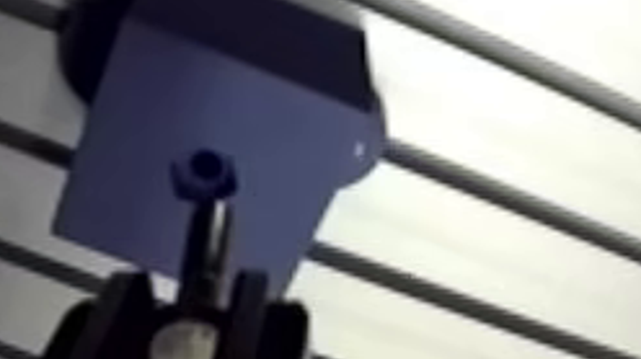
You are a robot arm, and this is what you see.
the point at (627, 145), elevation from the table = 0 millimetres.
